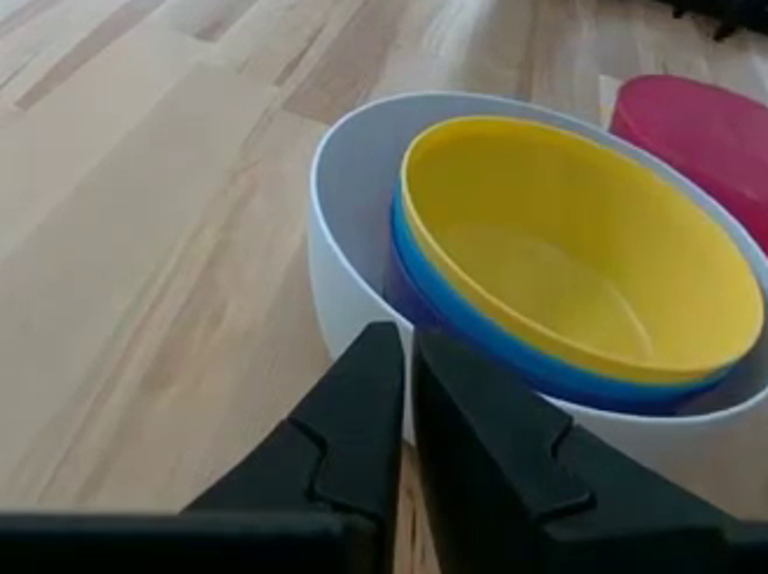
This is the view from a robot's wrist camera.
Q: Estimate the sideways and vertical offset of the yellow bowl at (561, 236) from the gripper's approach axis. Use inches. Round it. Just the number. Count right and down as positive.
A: 3, 2
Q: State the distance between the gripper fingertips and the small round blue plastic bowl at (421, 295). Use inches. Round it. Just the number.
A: 4
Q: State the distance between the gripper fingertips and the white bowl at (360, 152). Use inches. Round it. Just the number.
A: 7
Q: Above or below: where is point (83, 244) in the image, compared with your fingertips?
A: above
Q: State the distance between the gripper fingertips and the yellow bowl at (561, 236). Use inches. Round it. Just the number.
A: 8
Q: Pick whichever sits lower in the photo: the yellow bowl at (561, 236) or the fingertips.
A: the fingertips
